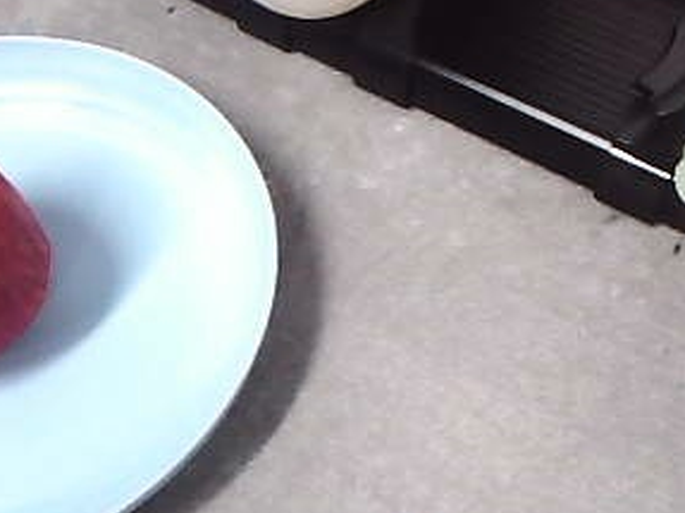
What's the camera depth reading for the plate at (122, 337), in centimetres? Digits only. 35.0
Any idea how far the surface at (70, 137) is from the rack at (571, 27), in centimetres? Digits only. 18.9
